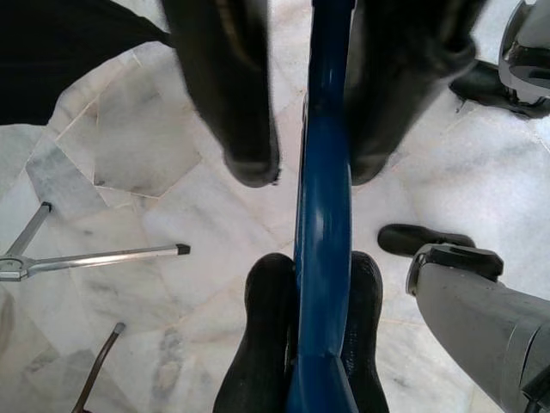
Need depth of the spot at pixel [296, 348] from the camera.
7.5 cm.

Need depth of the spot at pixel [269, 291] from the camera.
8.3 cm.

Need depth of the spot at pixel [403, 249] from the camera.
70.7 cm.

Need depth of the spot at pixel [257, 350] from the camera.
7.5 cm.

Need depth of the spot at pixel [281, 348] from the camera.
7.6 cm.

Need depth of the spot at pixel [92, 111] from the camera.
86.9 cm.

